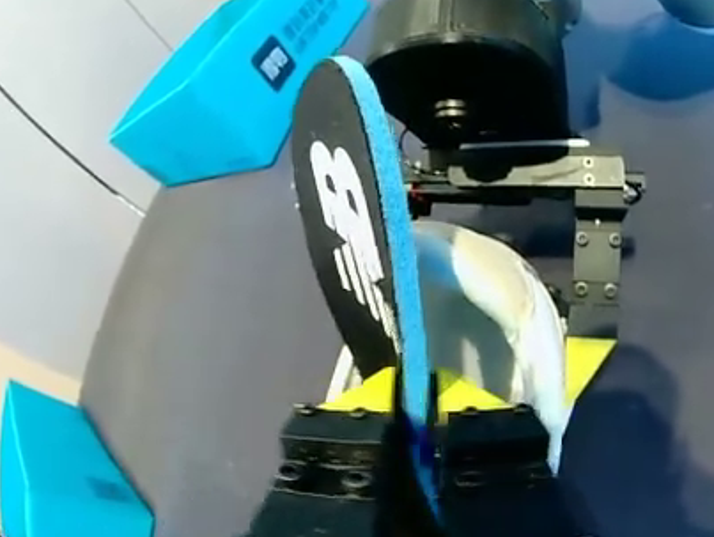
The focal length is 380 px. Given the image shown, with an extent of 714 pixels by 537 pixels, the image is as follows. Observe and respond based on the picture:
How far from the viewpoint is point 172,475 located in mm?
292

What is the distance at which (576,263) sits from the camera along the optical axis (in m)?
0.13

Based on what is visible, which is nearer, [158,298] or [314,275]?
[314,275]

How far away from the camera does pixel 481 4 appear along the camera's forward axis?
0.278 feet

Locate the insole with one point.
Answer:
(353, 218)

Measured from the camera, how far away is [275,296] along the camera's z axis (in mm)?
313

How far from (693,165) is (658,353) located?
0.427 ft

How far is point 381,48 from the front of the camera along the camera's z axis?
0.10 meters

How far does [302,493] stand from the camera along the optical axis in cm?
7.0

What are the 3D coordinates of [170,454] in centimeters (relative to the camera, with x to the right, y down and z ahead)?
(-18.8, 18.4, 30.4)

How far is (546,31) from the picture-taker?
0.09 metres

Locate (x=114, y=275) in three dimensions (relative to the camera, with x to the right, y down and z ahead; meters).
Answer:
(-1.100, 0.064, 1.435)

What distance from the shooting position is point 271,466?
243 millimetres

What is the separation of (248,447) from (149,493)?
177 millimetres

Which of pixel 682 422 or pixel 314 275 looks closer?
pixel 682 422

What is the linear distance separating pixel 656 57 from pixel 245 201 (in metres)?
0.44

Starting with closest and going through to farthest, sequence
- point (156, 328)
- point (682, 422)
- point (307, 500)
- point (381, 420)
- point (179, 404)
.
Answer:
point (307, 500), point (381, 420), point (682, 422), point (179, 404), point (156, 328)

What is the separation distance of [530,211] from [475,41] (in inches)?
6.33
